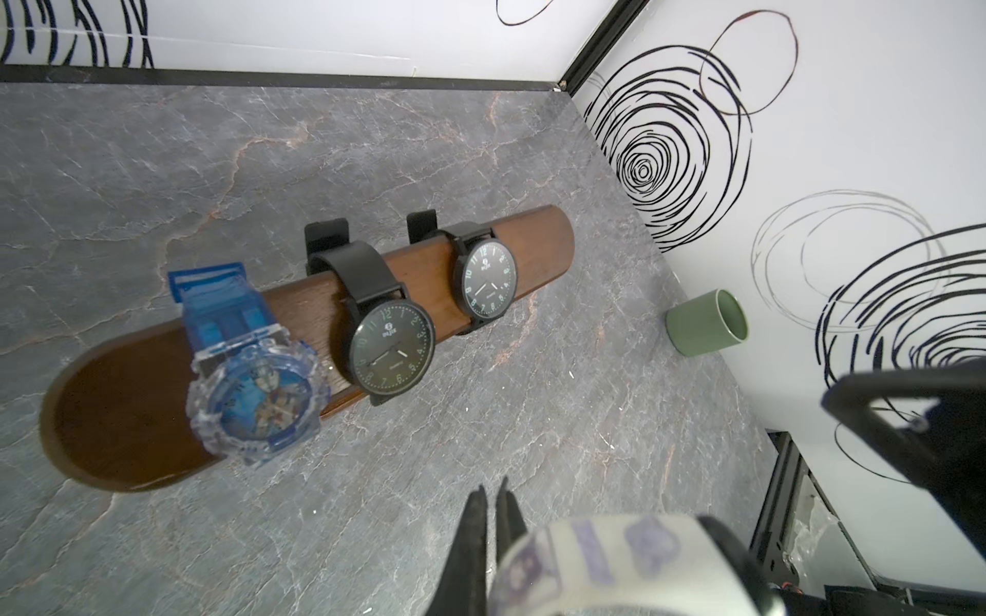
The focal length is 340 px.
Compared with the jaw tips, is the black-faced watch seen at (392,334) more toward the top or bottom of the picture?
Top

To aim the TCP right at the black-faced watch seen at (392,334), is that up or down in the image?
Up

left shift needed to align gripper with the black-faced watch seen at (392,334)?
Yep

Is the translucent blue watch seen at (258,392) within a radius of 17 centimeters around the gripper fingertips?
Yep

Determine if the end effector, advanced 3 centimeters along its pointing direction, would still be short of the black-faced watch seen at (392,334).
Yep

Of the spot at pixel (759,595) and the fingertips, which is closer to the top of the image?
The fingertips

